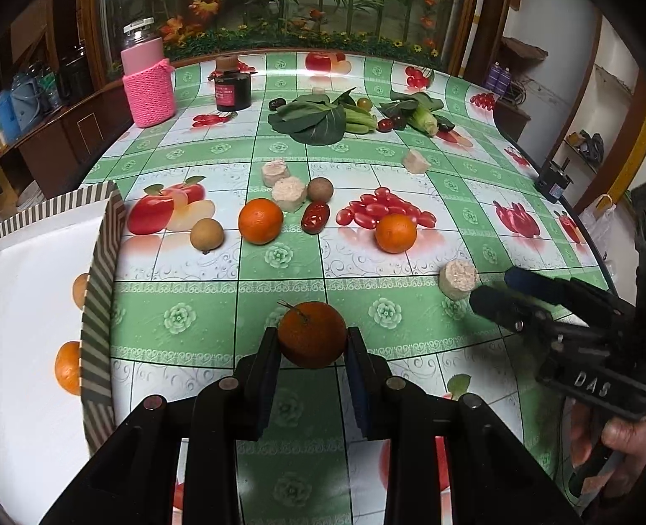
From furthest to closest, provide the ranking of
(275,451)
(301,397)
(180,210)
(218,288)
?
(180,210)
(218,288)
(301,397)
(275,451)

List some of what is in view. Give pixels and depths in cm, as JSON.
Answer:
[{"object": "dark jar", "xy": [233, 88], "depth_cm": 29.7}, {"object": "red date", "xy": [316, 216], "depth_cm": 18.8}, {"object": "pink knit-covered jar", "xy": [148, 90], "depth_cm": 24.9}]

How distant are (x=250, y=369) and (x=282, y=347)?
0.02 metres

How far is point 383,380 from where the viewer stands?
81mm

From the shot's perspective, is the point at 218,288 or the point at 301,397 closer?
the point at 301,397

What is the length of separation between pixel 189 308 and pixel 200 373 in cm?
4.5

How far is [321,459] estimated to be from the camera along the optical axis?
10.6cm

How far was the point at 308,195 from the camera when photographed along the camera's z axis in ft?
0.72

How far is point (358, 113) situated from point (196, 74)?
14.41 inches

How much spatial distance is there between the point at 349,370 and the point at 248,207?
4.81 inches

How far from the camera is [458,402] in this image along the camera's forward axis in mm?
67

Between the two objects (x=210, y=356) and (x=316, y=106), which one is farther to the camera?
(x=316, y=106)

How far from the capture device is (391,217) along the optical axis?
0.18 meters

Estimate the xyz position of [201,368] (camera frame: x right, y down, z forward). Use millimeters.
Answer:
(-70, 61, 128)

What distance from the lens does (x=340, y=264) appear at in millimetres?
183

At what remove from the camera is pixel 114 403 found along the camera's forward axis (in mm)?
101

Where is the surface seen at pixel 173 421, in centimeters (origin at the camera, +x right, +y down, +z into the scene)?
(-4.7, 5.1, 6.0)

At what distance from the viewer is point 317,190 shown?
202 millimetres
